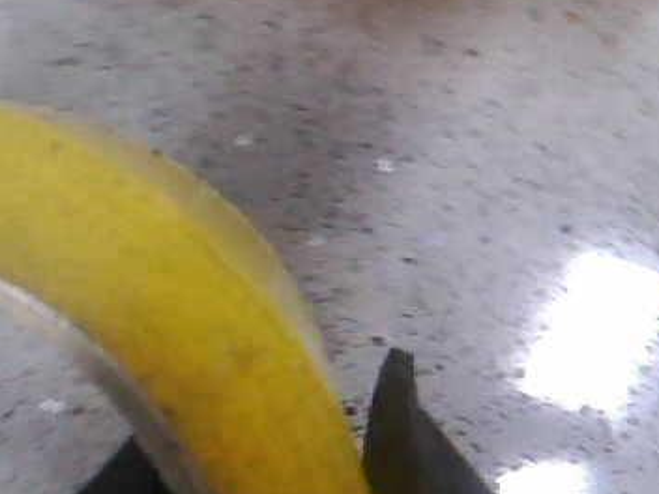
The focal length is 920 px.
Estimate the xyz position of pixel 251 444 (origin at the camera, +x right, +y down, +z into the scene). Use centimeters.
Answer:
(-0.8, 2.0, 9.0)

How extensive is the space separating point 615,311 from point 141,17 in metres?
0.131

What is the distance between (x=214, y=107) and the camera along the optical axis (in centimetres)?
22.0

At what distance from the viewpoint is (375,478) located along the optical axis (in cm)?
11.5

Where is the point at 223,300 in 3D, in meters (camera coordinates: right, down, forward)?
(-0.010, 0.005, 0.088)

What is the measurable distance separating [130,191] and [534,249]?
0.143m

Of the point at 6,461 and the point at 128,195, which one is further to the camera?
the point at 6,461

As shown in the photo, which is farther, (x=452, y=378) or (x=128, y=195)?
(x=452, y=378)

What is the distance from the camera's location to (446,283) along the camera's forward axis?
0.214 metres

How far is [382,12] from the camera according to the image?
0.217 meters

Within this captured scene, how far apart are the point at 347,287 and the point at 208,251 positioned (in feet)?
0.427

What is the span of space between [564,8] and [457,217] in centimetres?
5.3

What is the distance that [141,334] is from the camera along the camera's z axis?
87 mm

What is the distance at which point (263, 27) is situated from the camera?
219 millimetres

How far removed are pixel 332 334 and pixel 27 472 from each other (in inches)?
3.25

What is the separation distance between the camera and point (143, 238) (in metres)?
0.086

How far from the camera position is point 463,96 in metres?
0.215

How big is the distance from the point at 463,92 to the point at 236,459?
0.143m

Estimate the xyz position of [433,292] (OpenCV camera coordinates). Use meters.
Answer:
(0.024, 0.011, 0.214)

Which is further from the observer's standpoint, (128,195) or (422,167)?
(422,167)

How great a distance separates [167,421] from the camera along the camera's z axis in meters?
0.089
